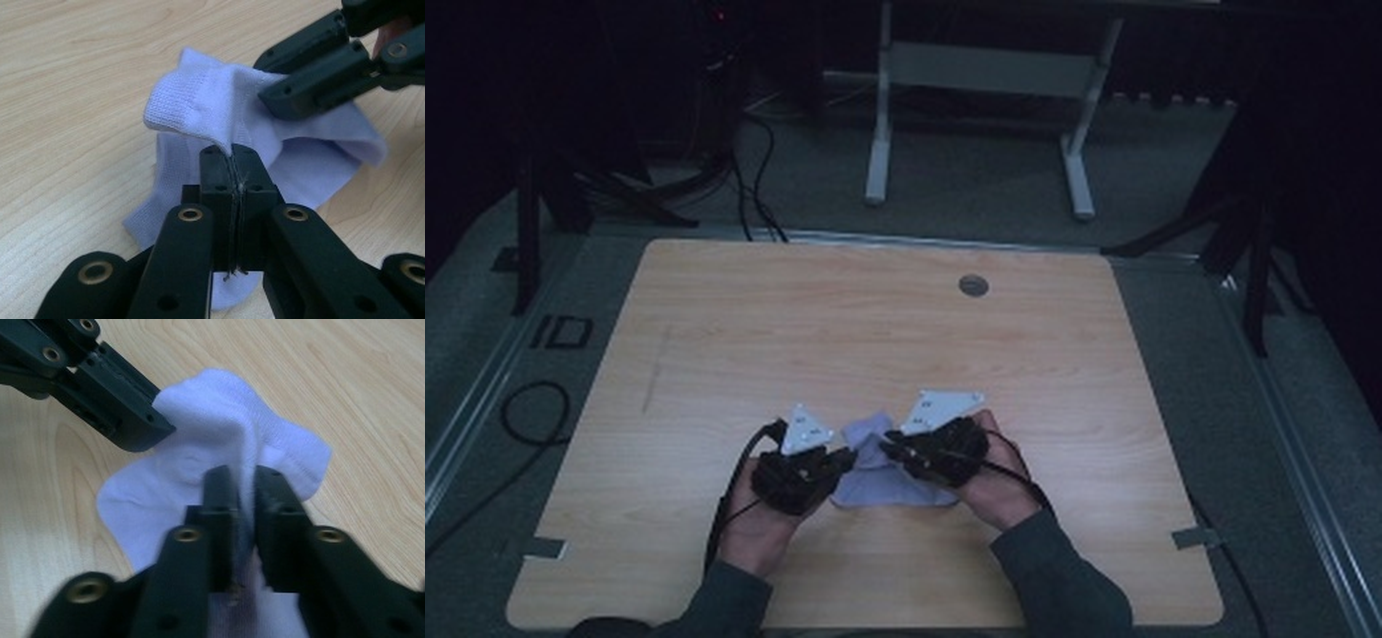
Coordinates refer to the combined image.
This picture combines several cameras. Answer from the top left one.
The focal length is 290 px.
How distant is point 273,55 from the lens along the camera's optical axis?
121mm

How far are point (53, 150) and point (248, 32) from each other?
7.85 inches

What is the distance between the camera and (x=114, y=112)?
195 millimetres

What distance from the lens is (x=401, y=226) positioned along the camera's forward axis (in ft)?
0.599

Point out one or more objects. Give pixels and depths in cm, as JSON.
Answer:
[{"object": "sock", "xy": [216, 112], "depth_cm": 8.5}]

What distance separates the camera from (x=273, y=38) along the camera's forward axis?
10.70 inches

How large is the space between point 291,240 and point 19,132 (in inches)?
7.13

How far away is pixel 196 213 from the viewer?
72mm

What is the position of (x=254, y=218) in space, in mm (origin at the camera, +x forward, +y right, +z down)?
(77, 11, 16)

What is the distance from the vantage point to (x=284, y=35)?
27.6cm

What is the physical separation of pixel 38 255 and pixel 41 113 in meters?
0.094

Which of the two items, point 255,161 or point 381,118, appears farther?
point 381,118

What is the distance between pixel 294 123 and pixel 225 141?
49 millimetres

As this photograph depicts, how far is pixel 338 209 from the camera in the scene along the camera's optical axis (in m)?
0.182

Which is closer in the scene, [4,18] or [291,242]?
[291,242]

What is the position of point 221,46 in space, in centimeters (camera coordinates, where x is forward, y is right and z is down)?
(25.2, 0.7, -9.8)

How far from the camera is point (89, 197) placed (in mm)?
160

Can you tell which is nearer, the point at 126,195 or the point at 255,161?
the point at 255,161
